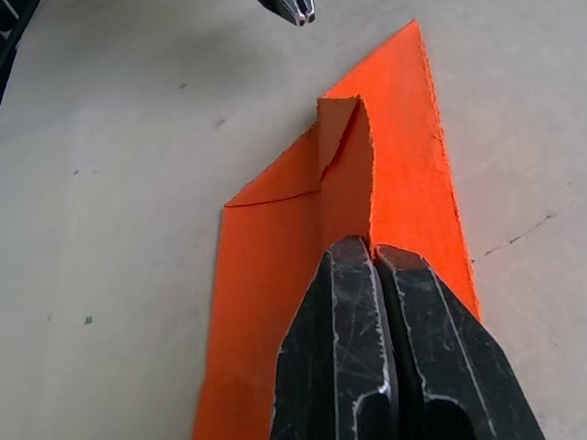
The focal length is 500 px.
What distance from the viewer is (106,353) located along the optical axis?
149 mm

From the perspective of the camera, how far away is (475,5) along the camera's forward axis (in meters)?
0.176

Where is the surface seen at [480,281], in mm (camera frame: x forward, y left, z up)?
(120, -46, -15)

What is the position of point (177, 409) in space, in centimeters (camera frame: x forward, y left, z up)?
(13.1, 2.9, -4.8)

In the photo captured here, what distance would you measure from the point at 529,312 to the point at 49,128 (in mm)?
208

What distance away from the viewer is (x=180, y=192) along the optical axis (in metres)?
0.177

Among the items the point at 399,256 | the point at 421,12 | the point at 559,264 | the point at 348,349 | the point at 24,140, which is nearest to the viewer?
the point at 348,349

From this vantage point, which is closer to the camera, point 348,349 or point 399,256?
point 348,349

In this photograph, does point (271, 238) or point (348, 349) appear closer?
point (348, 349)

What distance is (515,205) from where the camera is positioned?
0.417ft

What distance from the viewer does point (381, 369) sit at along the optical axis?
0.060 m

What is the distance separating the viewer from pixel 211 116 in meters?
0.194

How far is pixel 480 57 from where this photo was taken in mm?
161

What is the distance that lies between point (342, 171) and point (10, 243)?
0.133 m

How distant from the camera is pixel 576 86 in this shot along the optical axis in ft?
0.462

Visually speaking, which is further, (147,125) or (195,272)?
(147,125)

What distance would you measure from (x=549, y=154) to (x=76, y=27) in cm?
25.1

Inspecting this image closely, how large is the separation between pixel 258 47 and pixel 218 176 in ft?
0.223

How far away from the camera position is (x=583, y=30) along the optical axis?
0.496 feet

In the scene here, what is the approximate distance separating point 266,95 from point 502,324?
0.397ft

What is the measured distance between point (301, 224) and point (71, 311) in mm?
79

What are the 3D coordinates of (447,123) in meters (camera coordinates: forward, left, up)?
(0.151, -0.048, 0.030)

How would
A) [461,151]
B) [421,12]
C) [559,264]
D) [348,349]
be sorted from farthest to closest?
[421,12], [461,151], [559,264], [348,349]
